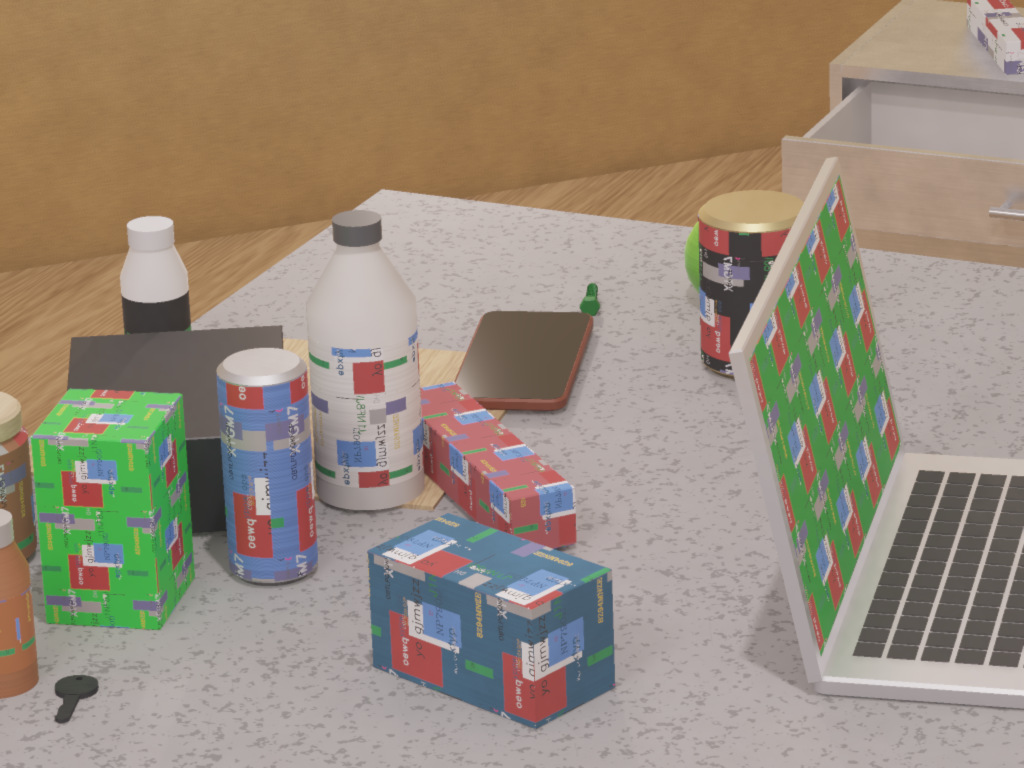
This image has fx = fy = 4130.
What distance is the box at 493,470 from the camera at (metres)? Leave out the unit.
2.49
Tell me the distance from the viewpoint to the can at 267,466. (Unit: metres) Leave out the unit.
2.41
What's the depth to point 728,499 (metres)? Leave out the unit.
2.54
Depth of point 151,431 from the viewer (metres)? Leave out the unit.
2.36
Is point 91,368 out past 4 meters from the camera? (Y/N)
N
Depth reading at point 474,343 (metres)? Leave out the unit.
2.77
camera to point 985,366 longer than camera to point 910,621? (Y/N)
Y
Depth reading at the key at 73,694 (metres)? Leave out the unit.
2.31
